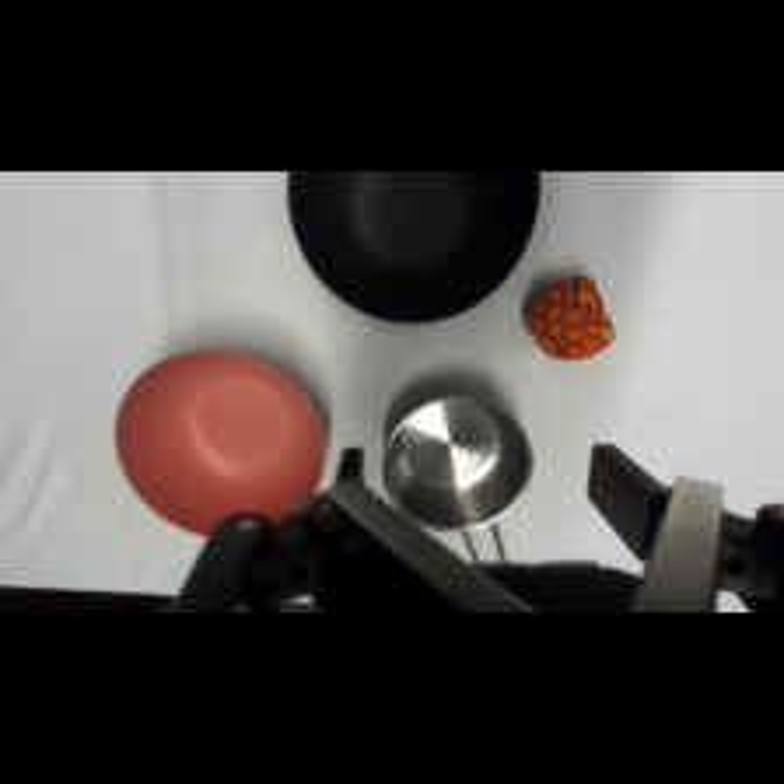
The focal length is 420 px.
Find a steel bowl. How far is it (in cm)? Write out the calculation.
Position in the image: (456, 463)
Edge pixels: (408, 417), (505, 513)
Size in the image = sqrt((505 - 408)**2 + (513 - 417)**2) = 136 px
Actual size ~ 12.8 cm
Distance from the camera = focal length * actual size / size in the image = 420 * 12.8 / 136 = 39.5 cm
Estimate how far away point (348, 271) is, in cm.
33.7
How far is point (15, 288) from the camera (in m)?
0.369
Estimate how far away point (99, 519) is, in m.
0.439
